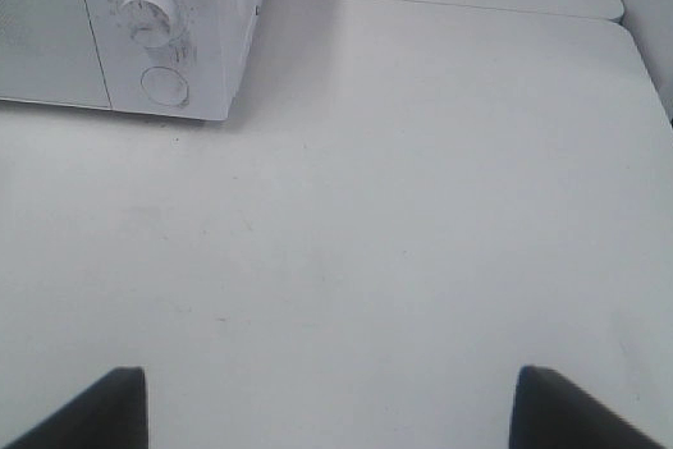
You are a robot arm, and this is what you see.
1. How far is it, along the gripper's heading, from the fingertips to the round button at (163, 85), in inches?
16 in.
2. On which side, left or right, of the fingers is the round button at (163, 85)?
Left.
